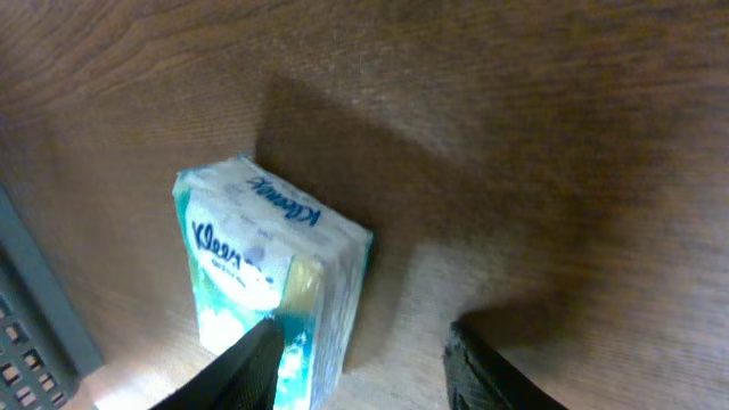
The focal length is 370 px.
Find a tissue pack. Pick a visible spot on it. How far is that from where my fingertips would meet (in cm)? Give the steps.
Where the fingertips would meet: pixel (360, 340), depth: about 9.5 cm
Tissue pack: pixel (277, 251), depth: about 8.6 cm
Forward = object depth - fingertip depth = 8.6 - 9.5 = -0.9 cm
Right of the fingertips: about -1.9 cm
Down from the fingertips: about -2.4 cm
Straight-line distance = sqrt(forward^2 + right^2 + down^2) = sqrt((-0.9)^2 + (-1.9)^2 + (-2.4)^2) = 3.2 cm
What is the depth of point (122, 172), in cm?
19.2
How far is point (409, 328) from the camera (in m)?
0.107
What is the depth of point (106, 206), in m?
0.230
